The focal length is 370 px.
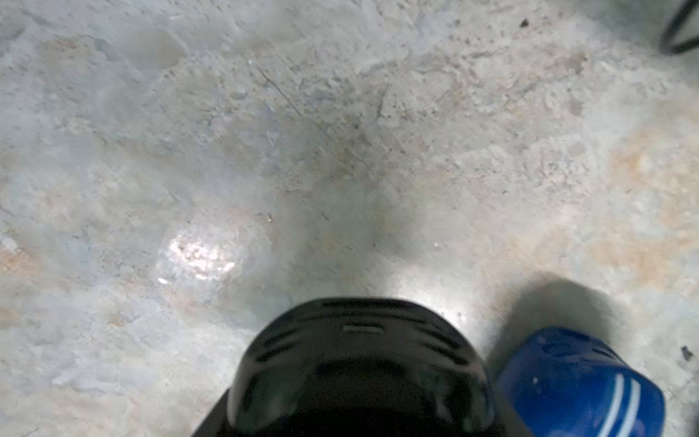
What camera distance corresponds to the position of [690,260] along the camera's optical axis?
13.7 centimetres

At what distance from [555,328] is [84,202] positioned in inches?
6.49

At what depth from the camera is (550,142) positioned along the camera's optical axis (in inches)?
4.70

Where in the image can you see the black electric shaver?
[354,400]

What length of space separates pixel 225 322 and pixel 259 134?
61 millimetres

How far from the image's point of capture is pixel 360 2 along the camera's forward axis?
10.3cm

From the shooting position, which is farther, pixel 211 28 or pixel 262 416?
pixel 211 28

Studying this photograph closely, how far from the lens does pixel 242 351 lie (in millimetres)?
131

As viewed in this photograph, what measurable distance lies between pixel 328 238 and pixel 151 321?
6.4 cm

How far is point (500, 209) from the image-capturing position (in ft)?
0.410

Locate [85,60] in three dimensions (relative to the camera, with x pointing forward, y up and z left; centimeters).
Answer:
(10.3, 4.2, 7.4)

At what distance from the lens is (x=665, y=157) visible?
124mm

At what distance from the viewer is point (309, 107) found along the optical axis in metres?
0.111

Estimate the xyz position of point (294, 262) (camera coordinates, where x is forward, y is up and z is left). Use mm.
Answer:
(124, -13, 18)

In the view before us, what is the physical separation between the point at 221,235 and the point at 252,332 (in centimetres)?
3.4

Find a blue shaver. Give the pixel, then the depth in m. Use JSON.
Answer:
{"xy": [580, 400], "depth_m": 0.123}

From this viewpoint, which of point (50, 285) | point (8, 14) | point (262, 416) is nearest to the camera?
point (262, 416)

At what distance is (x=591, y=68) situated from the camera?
11.3cm

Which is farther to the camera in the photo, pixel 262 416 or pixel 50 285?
pixel 50 285
